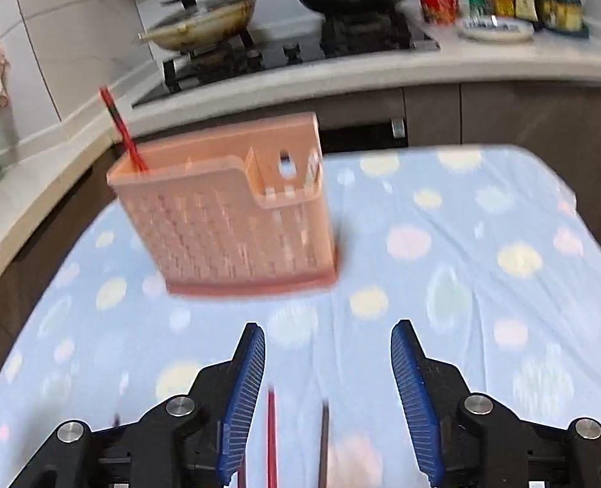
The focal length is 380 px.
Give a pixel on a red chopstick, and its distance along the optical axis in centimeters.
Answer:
(272, 470), 23.0 centimeters

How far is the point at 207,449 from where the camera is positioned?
6.9 centimetres

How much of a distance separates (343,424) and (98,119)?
0.984 m

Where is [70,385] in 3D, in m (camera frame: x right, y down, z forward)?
(-0.236, 0.143, 0.317)

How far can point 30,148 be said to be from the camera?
0.831 m

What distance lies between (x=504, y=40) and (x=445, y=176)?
530mm

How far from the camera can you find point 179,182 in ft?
0.934

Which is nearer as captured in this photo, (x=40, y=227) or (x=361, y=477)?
(x=361, y=477)

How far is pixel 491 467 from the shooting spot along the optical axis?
55 millimetres

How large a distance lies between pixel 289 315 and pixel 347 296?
0.180ft

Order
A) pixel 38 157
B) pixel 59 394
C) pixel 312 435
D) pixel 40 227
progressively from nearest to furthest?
1. pixel 312 435
2. pixel 59 394
3. pixel 40 227
4. pixel 38 157

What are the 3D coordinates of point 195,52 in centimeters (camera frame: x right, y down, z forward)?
(-30.3, -53.4, 94.6)

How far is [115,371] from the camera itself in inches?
12.69

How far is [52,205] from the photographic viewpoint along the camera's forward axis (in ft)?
2.026

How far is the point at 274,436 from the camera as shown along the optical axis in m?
0.251

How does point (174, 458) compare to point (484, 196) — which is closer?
point (174, 458)

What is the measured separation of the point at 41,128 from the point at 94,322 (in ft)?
2.413

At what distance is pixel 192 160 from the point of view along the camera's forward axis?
343 millimetres
